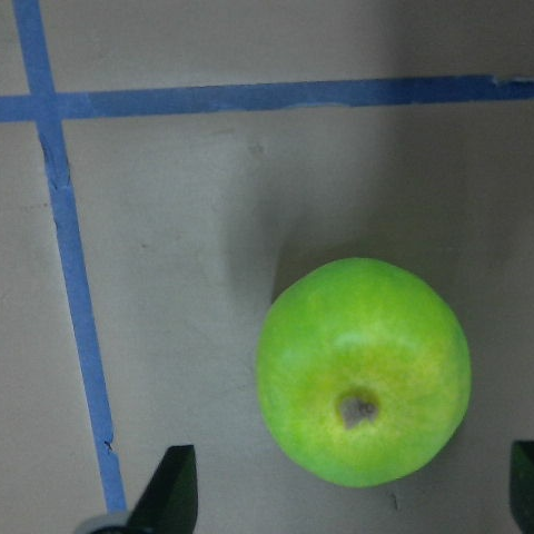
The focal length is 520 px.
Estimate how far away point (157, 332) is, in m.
0.23
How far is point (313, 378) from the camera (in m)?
0.17
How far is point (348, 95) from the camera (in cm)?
20.0
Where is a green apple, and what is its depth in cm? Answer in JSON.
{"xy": [365, 361], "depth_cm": 16.7}
